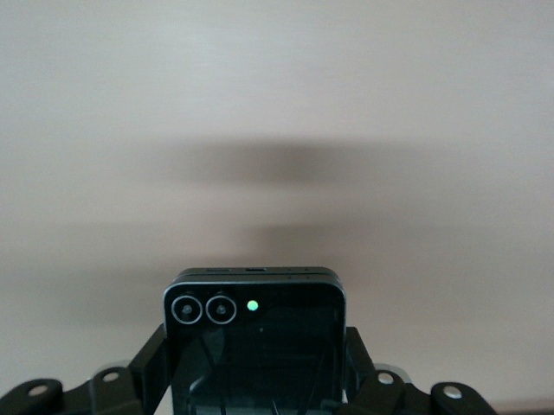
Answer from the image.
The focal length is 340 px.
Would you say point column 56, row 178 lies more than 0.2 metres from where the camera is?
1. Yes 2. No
1
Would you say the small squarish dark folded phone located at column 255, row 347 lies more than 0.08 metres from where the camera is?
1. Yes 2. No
1
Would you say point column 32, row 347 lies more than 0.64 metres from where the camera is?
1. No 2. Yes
1
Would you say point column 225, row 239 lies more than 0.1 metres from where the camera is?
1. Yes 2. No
1
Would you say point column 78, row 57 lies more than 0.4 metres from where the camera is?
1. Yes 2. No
2
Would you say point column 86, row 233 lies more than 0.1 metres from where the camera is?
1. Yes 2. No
1
